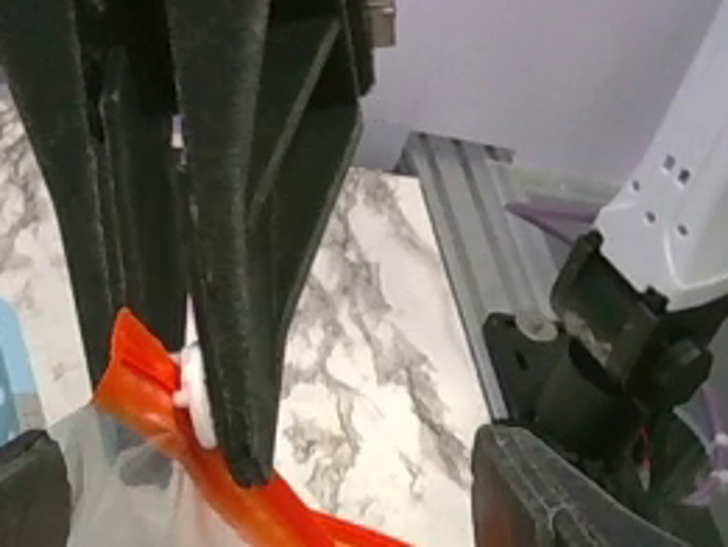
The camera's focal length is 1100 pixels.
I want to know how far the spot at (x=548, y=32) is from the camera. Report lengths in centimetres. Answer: 83.6 centimetres
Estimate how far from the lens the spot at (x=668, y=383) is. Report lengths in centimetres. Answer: 57.6 centimetres
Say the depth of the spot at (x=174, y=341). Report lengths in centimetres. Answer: 17.0 centimetres
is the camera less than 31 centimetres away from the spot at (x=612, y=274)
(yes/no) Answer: no
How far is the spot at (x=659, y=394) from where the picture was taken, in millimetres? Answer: 585 millimetres
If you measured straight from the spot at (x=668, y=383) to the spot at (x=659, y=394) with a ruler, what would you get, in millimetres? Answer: 12 millimetres
